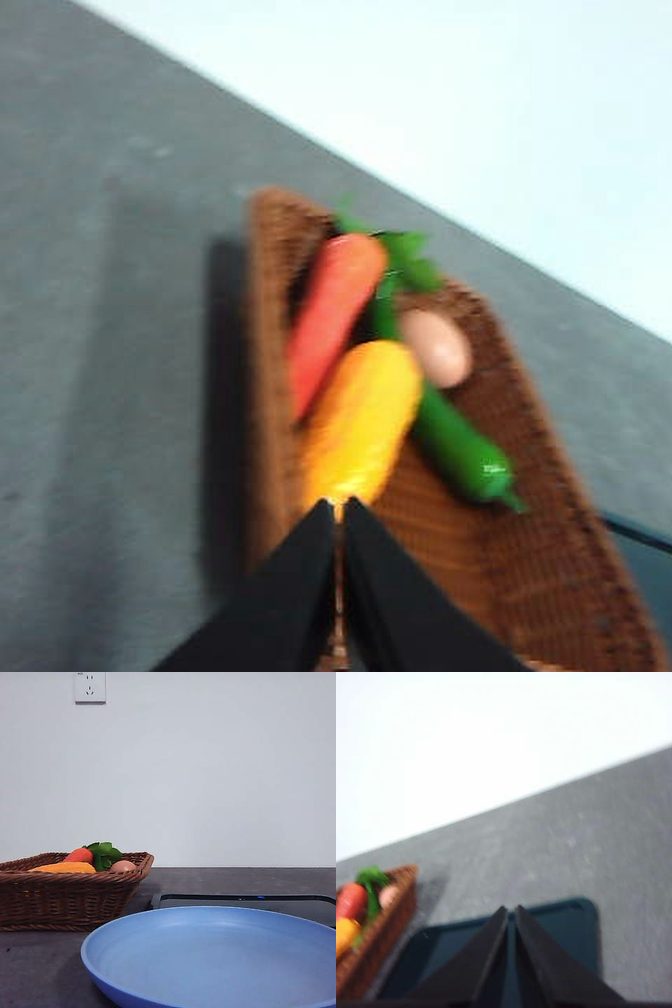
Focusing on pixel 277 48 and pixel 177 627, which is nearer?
pixel 177 627

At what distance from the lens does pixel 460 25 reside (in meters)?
0.721

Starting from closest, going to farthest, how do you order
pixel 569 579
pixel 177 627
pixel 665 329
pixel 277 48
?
pixel 177 627 < pixel 569 579 < pixel 277 48 < pixel 665 329

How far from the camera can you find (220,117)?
0.668 metres

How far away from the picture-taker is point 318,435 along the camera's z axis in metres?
0.319

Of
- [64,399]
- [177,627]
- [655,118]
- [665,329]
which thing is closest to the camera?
[177,627]

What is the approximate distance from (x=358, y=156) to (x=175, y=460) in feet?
1.784

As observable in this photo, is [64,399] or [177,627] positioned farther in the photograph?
[64,399]

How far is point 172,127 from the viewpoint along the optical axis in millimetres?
588

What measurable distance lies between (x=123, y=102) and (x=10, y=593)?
0.432m

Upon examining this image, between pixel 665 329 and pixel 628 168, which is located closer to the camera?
pixel 628 168

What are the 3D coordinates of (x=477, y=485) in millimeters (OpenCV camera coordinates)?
(76, 80, 385)

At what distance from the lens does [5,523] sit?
10.09 inches

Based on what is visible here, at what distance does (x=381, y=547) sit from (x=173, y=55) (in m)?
0.695

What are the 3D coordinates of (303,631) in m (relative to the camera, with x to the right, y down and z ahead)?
(-0.004, 0.035, 0.084)

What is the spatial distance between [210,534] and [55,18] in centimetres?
50.7

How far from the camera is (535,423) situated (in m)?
0.421

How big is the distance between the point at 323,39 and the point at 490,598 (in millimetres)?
555

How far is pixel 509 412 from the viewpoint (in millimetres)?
439

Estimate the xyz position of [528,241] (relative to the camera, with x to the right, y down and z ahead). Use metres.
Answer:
(0.238, -0.116, 0.896)

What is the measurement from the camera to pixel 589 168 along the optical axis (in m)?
0.841

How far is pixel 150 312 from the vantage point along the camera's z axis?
0.393 meters

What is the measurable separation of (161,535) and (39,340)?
110 mm
